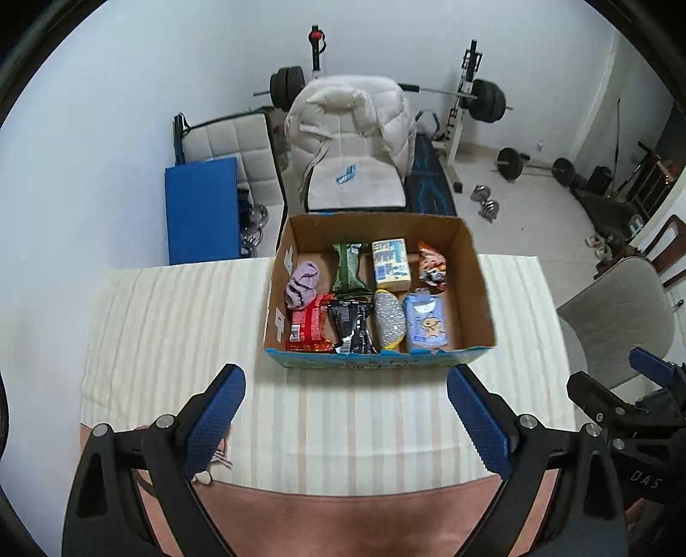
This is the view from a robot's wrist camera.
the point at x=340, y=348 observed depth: 43.9 cm
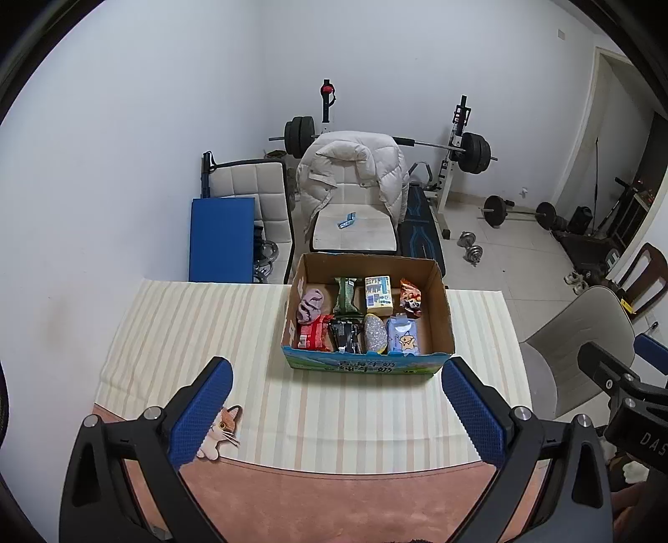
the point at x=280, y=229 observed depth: 121.2 cm
